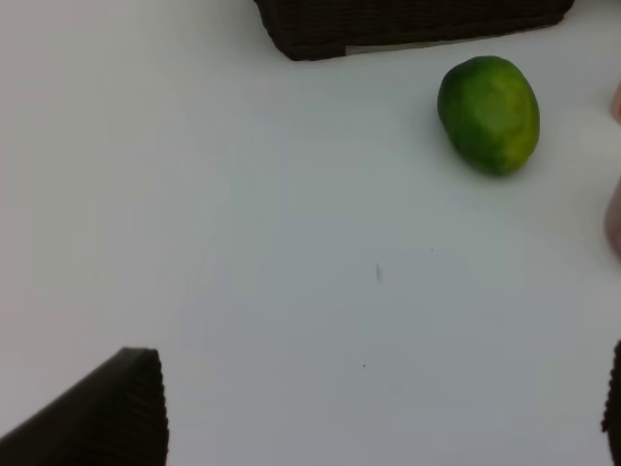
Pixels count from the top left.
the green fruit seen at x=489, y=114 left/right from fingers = Right by 7.8 centimeters
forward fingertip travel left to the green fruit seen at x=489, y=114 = 32.2 centimeters
